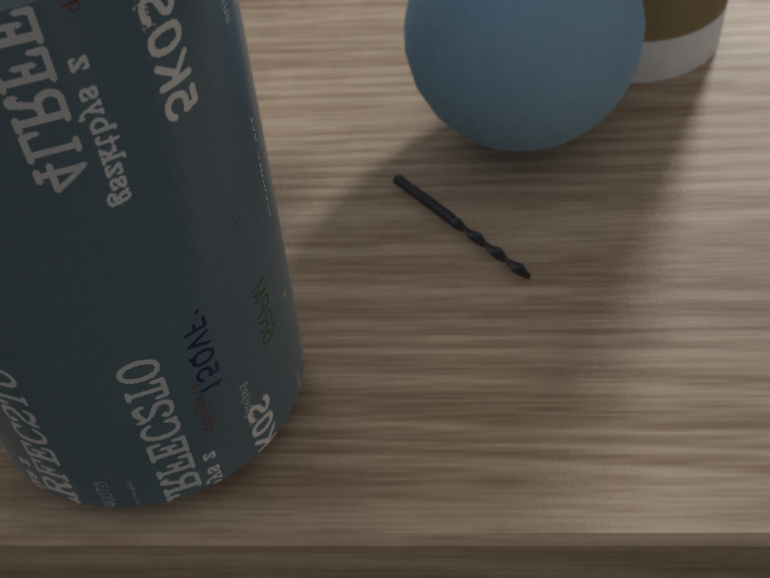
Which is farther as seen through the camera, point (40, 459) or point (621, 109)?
point (621, 109)

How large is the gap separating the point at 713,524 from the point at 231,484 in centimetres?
10.4

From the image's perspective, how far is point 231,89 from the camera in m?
0.167

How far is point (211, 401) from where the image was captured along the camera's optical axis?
19.9 cm

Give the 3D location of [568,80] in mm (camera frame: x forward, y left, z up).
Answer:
(254, -47, 53)

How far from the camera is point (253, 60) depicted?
33.8 centimetres

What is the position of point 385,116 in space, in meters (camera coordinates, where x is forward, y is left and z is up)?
(0.312, 0.000, 0.054)

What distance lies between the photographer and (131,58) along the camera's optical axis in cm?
14.4

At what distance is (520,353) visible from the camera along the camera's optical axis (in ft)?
0.800

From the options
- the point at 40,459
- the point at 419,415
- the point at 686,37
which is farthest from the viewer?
the point at 686,37

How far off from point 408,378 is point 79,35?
128 mm

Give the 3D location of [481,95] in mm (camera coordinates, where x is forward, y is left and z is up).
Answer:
(259, -25, 50)

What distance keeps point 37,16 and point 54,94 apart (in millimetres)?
12

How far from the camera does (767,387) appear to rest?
0.763ft

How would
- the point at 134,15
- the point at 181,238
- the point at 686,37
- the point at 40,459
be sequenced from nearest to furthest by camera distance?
1. the point at 134,15
2. the point at 181,238
3. the point at 40,459
4. the point at 686,37

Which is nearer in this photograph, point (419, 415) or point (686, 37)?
point (419, 415)

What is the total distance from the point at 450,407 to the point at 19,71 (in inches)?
5.17

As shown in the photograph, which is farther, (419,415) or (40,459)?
(419,415)

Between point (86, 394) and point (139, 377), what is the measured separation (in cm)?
1.0

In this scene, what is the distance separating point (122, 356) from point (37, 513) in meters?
0.063

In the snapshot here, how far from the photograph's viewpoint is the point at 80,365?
17.9cm

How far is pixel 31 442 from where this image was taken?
201mm

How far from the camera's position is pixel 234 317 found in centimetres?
19.2
